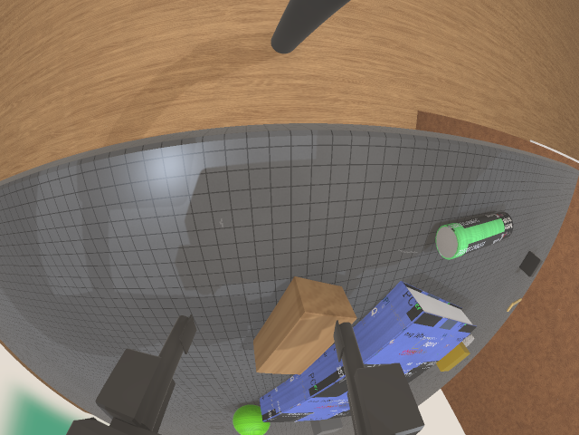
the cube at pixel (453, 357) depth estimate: 194 mm.
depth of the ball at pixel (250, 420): 182 mm.
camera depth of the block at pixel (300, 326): 104 mm.
